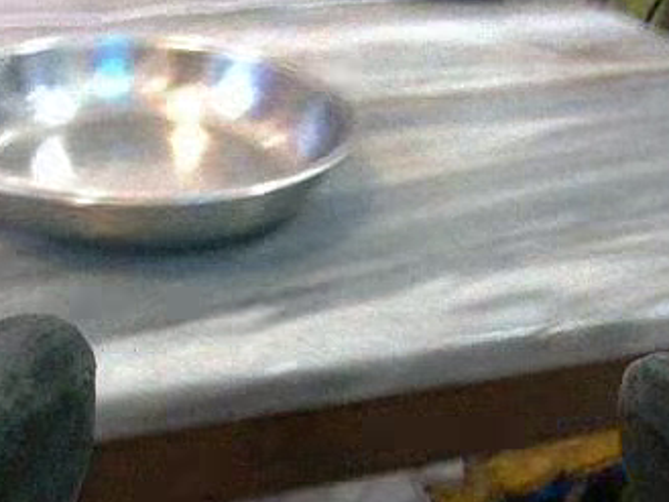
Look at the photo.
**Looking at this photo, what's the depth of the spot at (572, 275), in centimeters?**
28.9 centimeters, roughly.

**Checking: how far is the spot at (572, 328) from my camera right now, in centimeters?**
Somewhere near 26.1 centimeters.

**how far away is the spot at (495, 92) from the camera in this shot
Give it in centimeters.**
Its depth is about 43.5 centimeters.

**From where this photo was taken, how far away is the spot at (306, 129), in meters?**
Around 0.322 meters.

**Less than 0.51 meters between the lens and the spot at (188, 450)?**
yes

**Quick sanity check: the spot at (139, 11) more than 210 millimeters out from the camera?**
yes

